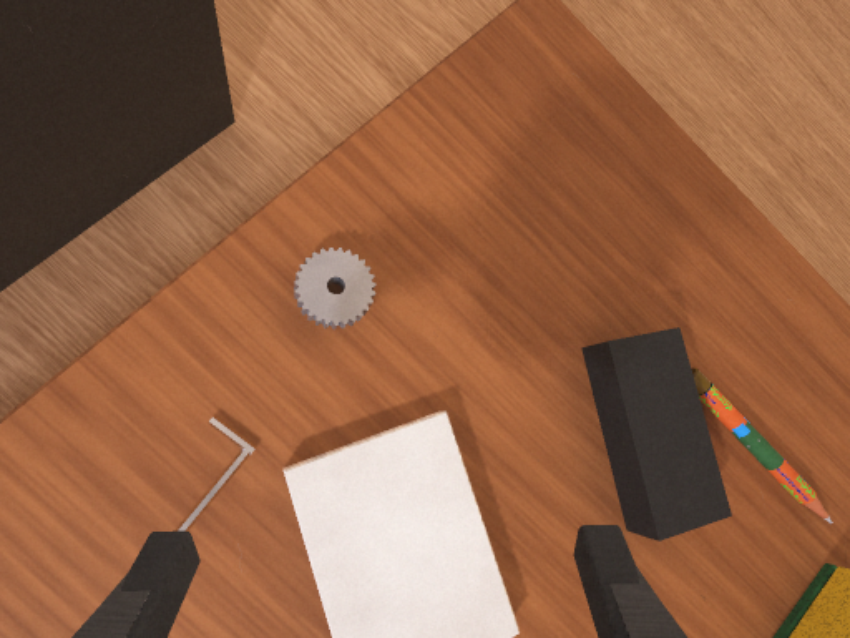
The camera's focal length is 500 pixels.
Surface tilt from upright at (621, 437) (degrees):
0 degrees
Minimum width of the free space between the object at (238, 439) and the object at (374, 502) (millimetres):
15 mm
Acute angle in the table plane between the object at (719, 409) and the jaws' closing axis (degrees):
44 degrees
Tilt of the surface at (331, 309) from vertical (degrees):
89 degrees
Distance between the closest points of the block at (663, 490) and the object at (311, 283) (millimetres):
115 mm
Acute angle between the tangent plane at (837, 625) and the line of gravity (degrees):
0 degrees
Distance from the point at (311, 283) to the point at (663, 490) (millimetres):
192 mm
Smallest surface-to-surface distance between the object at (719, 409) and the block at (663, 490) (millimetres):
11 mm
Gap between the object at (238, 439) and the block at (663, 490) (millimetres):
169 mm
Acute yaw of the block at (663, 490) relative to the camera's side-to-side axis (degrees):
78 degrees
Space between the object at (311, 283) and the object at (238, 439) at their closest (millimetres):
57 mm
